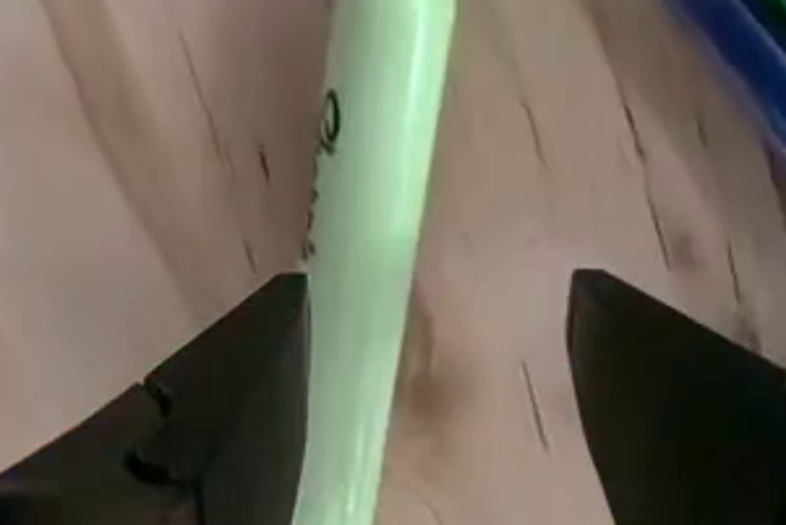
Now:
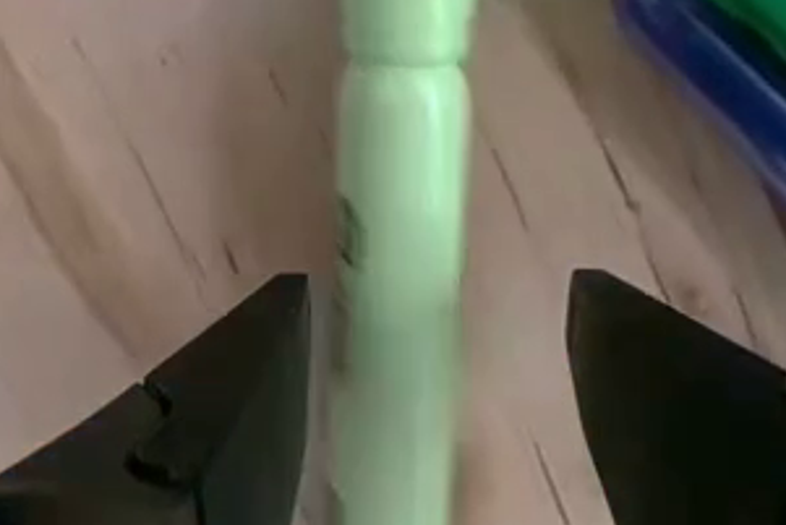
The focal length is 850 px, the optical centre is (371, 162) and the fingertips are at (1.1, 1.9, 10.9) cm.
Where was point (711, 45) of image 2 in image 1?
[733, 7]
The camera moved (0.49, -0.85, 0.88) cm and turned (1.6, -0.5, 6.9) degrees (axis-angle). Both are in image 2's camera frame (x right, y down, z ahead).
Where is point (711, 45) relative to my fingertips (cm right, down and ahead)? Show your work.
In image 1: (733, 7)
Lens distortion: small
Corrected for the turn = (733, 7) rotated by (-1.6, 0.5, -6.9) degrees = (720, -12)
Parallax in y = -12 - 45 = -57 px
Pixels from centre = -12 - 162 = -174 px
Depth = (focal length · move down - pixels from centre · move ahead) / parallax = (850 · (-0.85) - (-174) · 0.88) / (-57) = (-722.5 - (-153.12)) / (-57) = -569.38 / (-57) = 10.0 cm
Right of the camera = (x - centre x) · depth / focal length = (711 - 371) · 10.0 / 850 = 4.0 cm
Down from the camera = (y - centre y) · depth / focal length = (45 - 162) · 10.0 / 850 = -1.4 cm
From the fingertips = (right, down, depth) - fingertips = (4.0, -1.4, 10.0) - (1.1, 1.9, 10.9) = (2.9, -3.3, -0.9) cm
Would closing now pinch that exact spot? no
